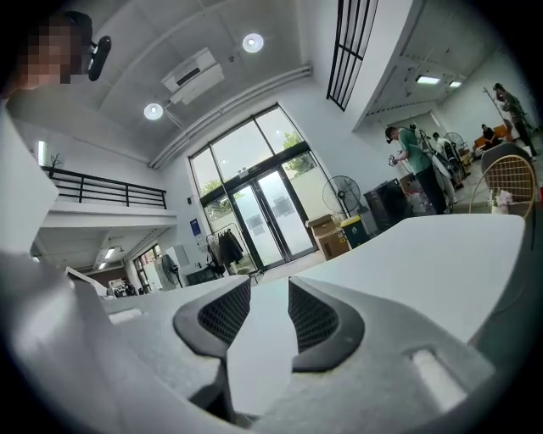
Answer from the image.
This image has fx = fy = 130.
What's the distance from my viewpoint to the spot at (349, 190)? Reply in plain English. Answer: Somewhere near 245 centimeters.
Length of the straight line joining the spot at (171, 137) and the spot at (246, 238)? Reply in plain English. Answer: Roughly 453 centimeters in a straight line.
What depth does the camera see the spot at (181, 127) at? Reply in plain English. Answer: The camera is 312 centimeters from the spot at (181, 127).
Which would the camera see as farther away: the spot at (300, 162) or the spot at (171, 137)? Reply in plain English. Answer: The spot at (171, 137) is deeper.
